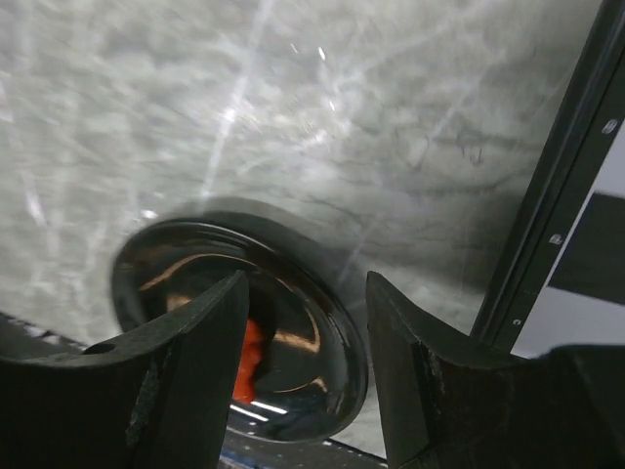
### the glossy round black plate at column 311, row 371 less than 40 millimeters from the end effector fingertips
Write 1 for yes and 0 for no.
0

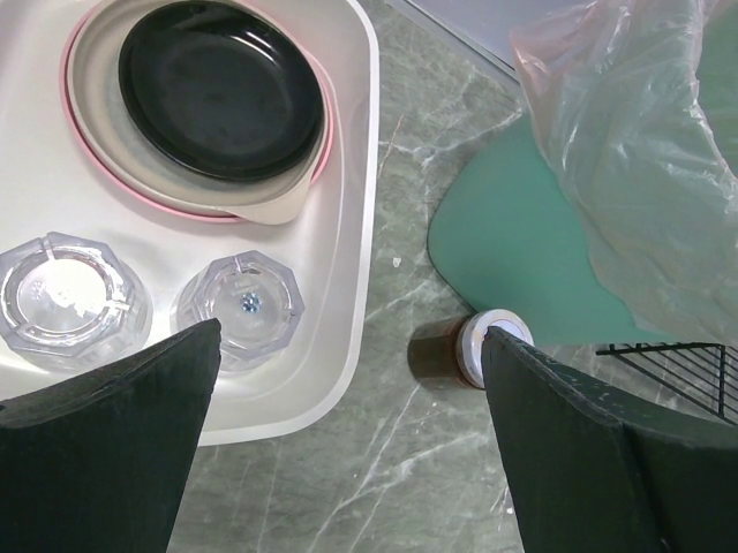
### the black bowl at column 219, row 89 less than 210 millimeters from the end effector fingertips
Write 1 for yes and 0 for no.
0

